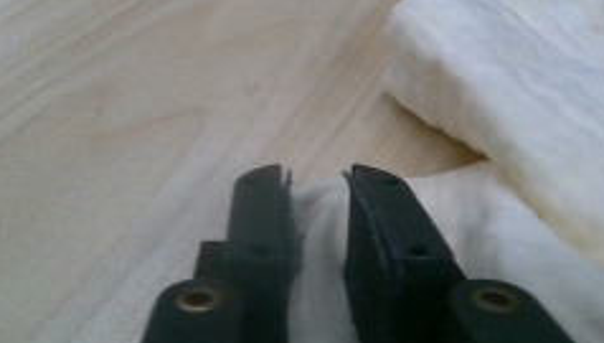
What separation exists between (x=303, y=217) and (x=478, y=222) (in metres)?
0.03

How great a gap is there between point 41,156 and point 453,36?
0.09 m

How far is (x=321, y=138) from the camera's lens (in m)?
0.13

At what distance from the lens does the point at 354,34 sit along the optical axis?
153 mm

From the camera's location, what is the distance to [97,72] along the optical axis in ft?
0.42

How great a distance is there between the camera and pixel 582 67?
134mm

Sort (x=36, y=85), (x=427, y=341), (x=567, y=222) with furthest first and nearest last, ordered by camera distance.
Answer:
(x=36, y=85)
(x=567, y=222)
(x=427, y=341)

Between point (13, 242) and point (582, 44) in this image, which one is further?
point (582, 44)

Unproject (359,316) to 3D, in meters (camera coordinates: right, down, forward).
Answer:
(0.009, 0.023, 0.086)

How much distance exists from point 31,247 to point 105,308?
0.77 inches

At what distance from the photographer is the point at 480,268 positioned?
0.10 m

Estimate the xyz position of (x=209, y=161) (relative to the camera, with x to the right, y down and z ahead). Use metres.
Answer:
(-0.021, -0.002, 0.122)

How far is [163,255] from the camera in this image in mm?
108

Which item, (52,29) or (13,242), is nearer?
(13,242)

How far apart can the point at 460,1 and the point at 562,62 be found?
3.0 cm

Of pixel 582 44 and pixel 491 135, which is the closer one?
pixel 491 135

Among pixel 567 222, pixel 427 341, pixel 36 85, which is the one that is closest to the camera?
pixel 427 341

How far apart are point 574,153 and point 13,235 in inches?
4.25

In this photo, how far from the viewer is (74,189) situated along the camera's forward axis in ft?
0.37

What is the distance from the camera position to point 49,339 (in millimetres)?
96

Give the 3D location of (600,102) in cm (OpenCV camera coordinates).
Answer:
(6.4, -1.5, 12.3)

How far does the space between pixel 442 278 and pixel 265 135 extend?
0.213ft

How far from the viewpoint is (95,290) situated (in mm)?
102
